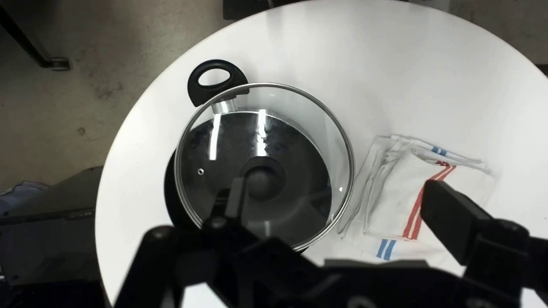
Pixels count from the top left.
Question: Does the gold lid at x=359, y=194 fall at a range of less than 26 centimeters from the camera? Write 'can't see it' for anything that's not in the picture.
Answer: can't see it

Question: What's the range from the camera to the lid at x=294, y=145? Write 'can't see it' for anything that's not in the picture.
Answer: 42.5 centimeters

Question: Where in the image do you see a pot, and how far from the camera (in cm)? Write 'can't see it' for anything that's not in the picture.
Answer: x=170, y=192, 47.5 centimeters

